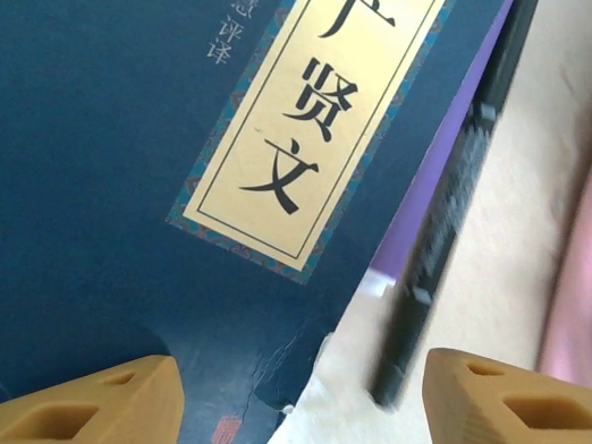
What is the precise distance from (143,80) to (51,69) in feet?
0.046

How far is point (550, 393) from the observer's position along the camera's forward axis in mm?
72

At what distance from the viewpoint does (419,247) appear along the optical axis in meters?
0.124

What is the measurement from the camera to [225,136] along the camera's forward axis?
8.1 centimetres

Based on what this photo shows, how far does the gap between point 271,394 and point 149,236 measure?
0.146 ft

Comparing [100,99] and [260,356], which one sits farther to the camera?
[260,356]

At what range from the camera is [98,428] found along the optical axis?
65 millimetres

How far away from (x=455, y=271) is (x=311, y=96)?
0.285ft

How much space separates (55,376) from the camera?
80 mm

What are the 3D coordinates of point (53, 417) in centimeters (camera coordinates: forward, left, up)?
(7.3, 4.0, -3.2)

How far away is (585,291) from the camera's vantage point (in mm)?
185

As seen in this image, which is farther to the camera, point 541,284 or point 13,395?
point 541,284

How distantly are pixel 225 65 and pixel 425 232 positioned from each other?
7.7cm

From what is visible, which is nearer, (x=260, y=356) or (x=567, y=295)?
(x=260, y=356)

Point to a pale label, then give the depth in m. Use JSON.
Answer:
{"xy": [295, 143], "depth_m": 0.086}

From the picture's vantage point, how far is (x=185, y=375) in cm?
8.8

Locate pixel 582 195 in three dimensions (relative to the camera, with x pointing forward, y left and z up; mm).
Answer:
(175, -113, 11)

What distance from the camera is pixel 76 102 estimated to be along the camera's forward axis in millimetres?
71
